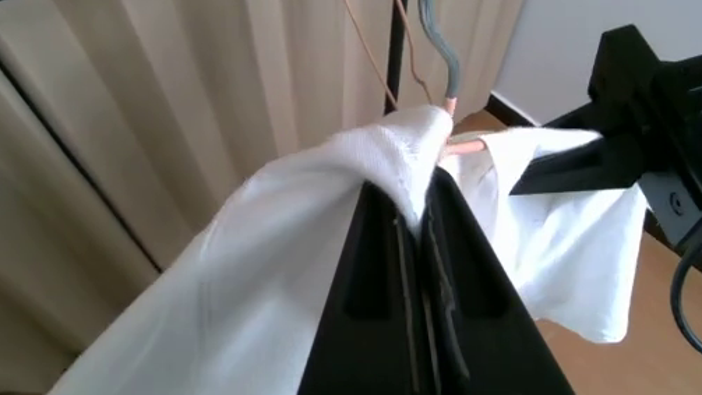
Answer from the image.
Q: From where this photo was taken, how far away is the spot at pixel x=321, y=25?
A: 102.7 cm
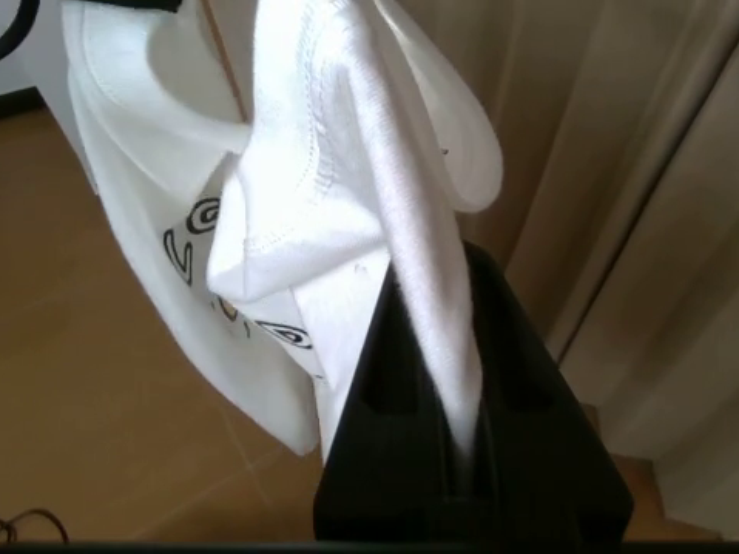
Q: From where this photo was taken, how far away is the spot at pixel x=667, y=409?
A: 105.9 cm
